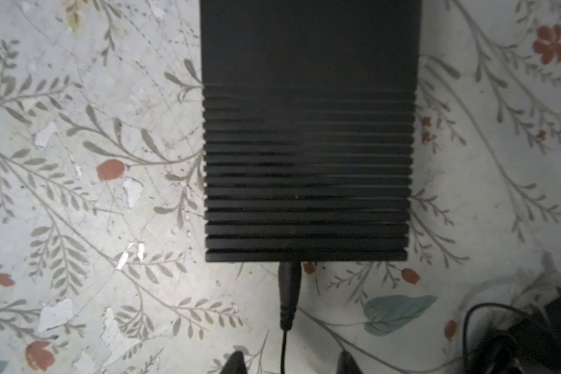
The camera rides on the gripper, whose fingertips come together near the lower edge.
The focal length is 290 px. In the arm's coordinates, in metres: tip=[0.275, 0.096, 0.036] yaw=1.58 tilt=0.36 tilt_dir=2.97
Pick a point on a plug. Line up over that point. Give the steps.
Plug: pixel (290, 292)
Spot straight below the gripper: (285, 333)
Offset right in the image: about 0.002 m
Offset up in the image: about 0.018 m
Image right, in the arm's axes = (cos(yaw), sin(yaw)) = (cos(1.58), sin(1.58)) = (-0.009, 1.000)
Image up, in the arm's axes = (-sin(yaw), cos(yaw)) = (-1.000, -0.009)
Move = offset right * image right + offset up * image up = 0.002 * (-0.009, 1.000) + 0.018 * (-1.000, -0.009) = (-0.018, 0.002) m
New position = tip + move = (0.275, 0.096) + (-0.018, 0.002) = (0.257, 0.098) m
Distance to move = sqrt((-0.018)^2 + 0.002^2) = 0.018 m
Lined up to begin with (within 0.02 m)? 0.018 < 0.02, so yes
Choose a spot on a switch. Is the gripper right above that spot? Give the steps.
Switch: pixel (309, 89)
Spot straight below the gripper: (285, 333)
Offset right in the image: about 0.007 m
Offset up in the image: about 0.083 m
Image right, in the arm's axes = (cos(yaw), sin(yaw)) = (cos(1.58), sin(1.58)) = (-0.009, 1.000)
Image up, in the arm's axes = (-sin(yaw), cos(yaw)) = (-1.000, -0.009)
Move = offset right * image right + offset up * image up = 0.007 * (-0.009, 1.000) + 0.083 * (-1.000, -0.009) = (-0.083, 0.006) m
New position = tip + move = (0.275, 0.096) + (-0.083, 0.006) = (0.192, 0.102) m
Distance to move = sqrt((-0.083)^2 + 0.006^2) = 0.083 m
Lined up (within 0.02 m)? 0.083 >= 0.02, so no
